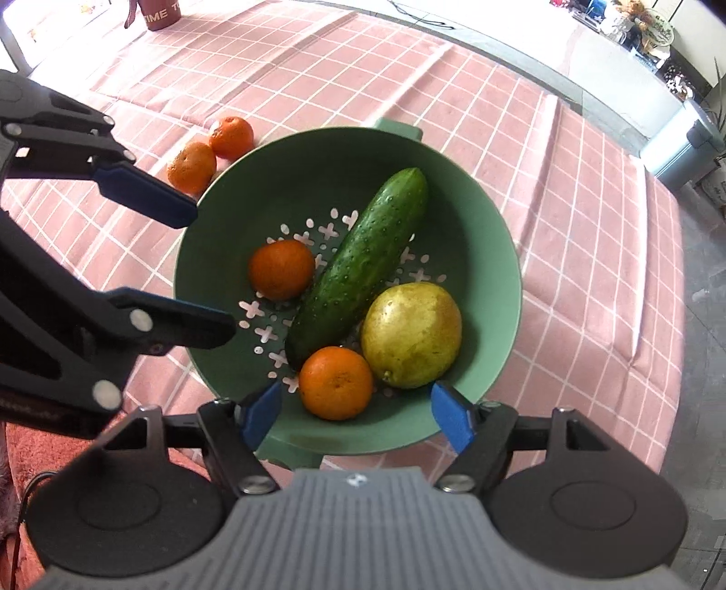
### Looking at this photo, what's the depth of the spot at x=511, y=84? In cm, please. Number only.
36

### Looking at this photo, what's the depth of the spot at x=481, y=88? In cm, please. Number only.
35

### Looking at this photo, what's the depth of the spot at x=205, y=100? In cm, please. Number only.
30

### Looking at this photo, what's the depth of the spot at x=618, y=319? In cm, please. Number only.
26

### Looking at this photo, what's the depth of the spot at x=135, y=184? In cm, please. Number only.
11

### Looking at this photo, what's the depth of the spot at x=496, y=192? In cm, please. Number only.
29

